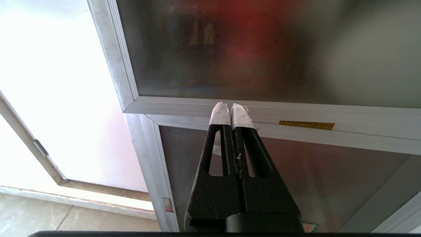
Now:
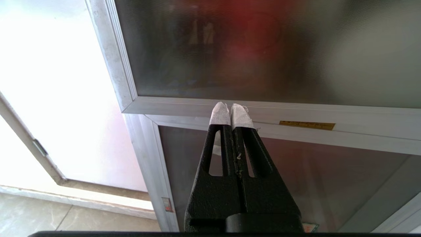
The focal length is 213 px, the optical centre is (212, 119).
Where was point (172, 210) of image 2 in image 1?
[172, 210]
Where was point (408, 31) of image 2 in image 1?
[406, 32]
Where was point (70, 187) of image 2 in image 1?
[71, 188]
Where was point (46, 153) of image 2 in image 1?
[46, 153]
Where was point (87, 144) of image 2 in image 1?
[88, 145]
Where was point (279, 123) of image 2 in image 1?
[279, 123]
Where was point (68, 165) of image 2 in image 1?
[69, 165]
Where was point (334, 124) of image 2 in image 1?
[333, 124]
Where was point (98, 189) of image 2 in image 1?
[98, 189]
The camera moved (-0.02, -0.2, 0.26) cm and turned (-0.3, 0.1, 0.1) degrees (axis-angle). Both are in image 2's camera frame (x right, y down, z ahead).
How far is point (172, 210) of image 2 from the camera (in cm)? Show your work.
Match in image 1: (172, 210)
Lens distortion: small
With the camera's turn undone = (172, 210) rotated by (0.3, -0.1, -0.1) degrees = (172, 209)
Parallax in y = 209 − 210 = -1 px, too small to triangulate
Depth ≈ 64.3 cm
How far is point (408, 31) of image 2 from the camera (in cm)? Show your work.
Match in image 1: (406, 32)
Lens distortion: small
With the camera's turn undone = (406, 32) rotated by (0.3, -0.1, -0.1) degrees = (406, 30)
Parallax in x = 406 − 408 = -2 px, too small to triangulate
Depth ≈ 25.6 cm
